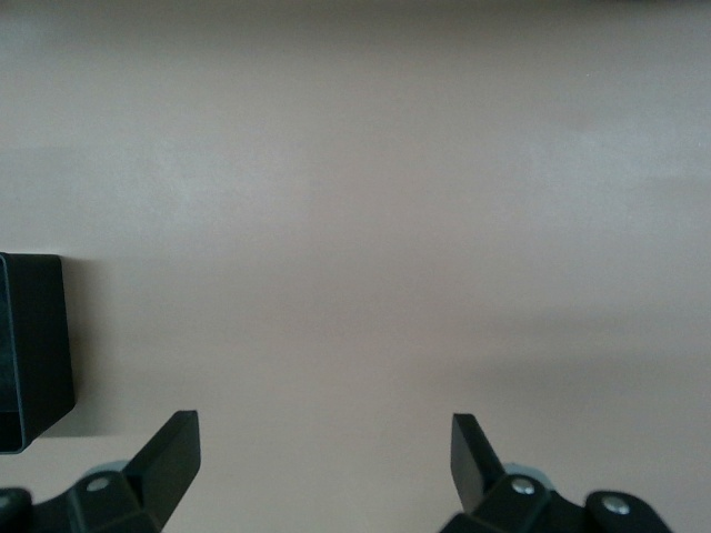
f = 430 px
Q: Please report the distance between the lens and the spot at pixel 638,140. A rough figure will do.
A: The spot at pixel 638,140 sits about 0.56 m away.
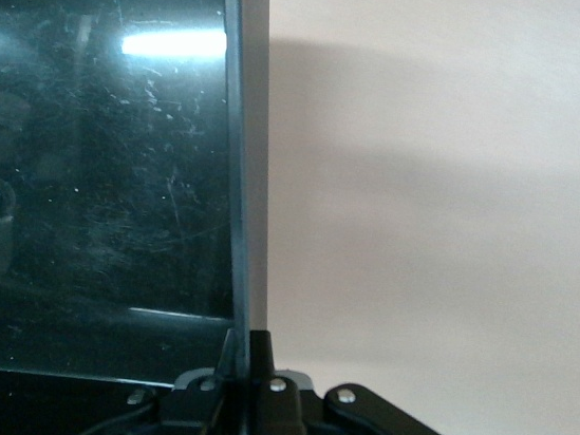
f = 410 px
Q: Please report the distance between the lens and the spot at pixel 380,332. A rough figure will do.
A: The spot at pixel 380,332 sits about 0.37 m away.
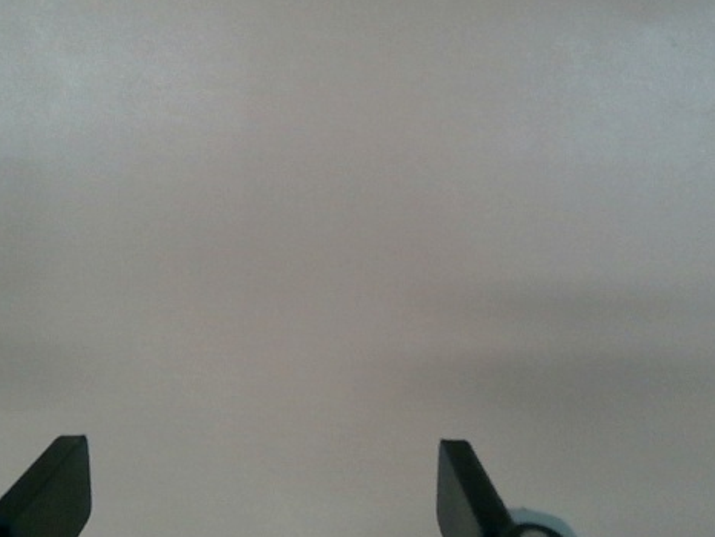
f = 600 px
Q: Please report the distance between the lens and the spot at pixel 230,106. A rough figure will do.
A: The spot at pixel 230,106 sits about 0.53 m away.
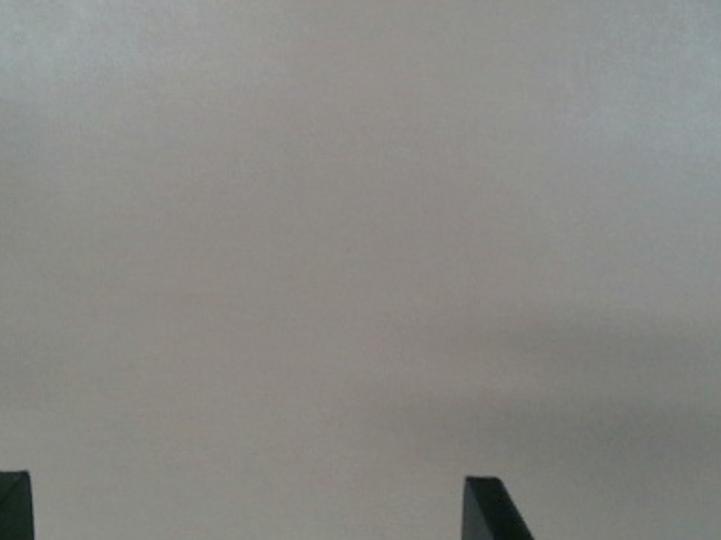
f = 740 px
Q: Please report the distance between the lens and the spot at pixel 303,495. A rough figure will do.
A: The spot at pixel 303,495 sits about 0.61 m away.
